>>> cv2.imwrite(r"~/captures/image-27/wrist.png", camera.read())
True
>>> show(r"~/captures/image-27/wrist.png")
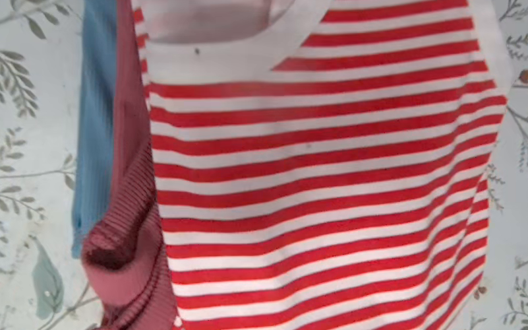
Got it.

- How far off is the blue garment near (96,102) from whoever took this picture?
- Somewhere near 18.3 cm.
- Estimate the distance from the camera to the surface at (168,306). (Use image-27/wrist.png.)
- About 16.5 cm from the camera.
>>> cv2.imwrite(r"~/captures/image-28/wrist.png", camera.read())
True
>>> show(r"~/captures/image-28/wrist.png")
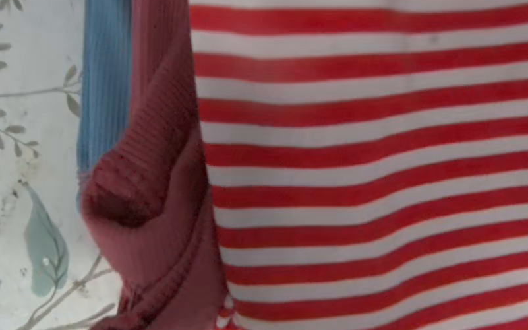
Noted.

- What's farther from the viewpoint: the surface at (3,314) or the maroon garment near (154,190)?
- the surface at (3,314)
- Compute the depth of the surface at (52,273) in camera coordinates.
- Close to 13.6 cm.
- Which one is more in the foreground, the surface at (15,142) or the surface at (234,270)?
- The surface at (234,270), by the look of it.
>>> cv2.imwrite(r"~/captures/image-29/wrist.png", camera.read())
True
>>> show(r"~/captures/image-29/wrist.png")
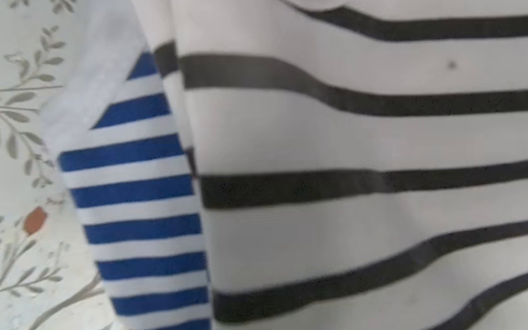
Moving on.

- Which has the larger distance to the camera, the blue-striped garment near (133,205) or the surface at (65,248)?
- The surface at (65,248) sits farther back.
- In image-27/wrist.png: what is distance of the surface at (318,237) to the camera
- Looks like 18.1 cm.
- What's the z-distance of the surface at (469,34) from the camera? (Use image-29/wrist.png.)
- It's about 11.6 cm away.
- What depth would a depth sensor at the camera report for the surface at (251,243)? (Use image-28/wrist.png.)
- Roughly 10.5 cm.
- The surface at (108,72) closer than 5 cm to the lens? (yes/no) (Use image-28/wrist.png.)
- no
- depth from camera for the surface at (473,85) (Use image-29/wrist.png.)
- Roughly 11.8 cm from the viewpoint.
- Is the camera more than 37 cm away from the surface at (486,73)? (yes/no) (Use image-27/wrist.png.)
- no
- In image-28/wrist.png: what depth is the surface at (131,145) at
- It's 10.3 cm away.
